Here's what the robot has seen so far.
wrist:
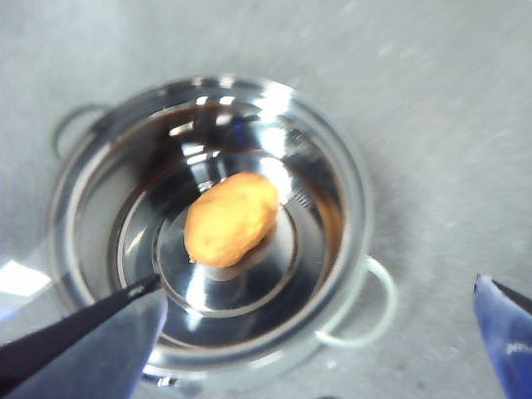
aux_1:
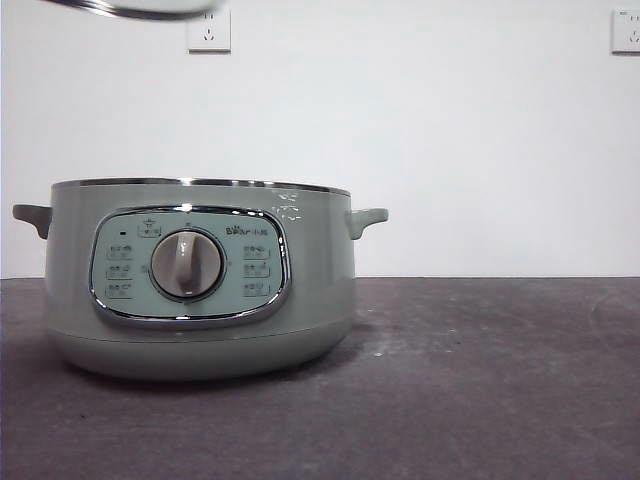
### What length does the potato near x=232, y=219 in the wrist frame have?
9.2 centimeters

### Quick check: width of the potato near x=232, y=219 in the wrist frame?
6.3 centimeters

